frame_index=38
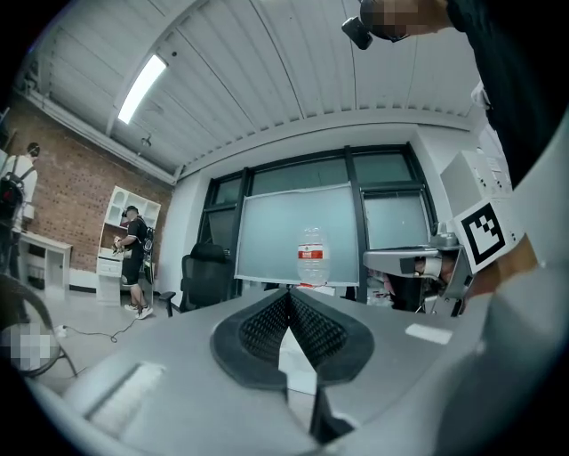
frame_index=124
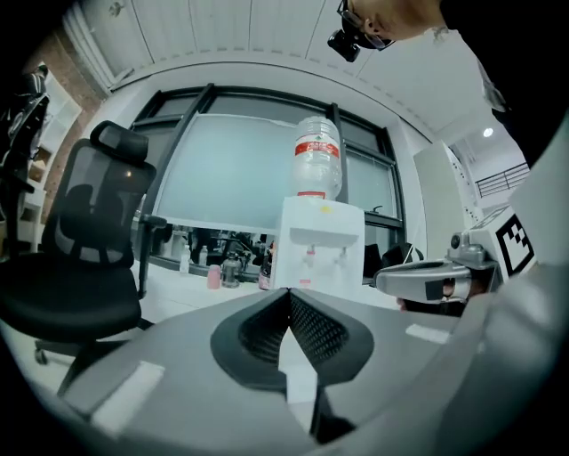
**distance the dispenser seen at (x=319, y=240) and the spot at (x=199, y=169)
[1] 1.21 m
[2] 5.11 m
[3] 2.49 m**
1

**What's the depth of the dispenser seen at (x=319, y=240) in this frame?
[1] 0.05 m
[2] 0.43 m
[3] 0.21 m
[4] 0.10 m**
2

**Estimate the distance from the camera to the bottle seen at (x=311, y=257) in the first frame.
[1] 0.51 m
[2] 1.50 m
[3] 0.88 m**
3

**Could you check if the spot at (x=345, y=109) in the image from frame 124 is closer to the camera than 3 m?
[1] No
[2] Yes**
2

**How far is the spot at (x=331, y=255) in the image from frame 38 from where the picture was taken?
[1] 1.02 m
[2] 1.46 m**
2

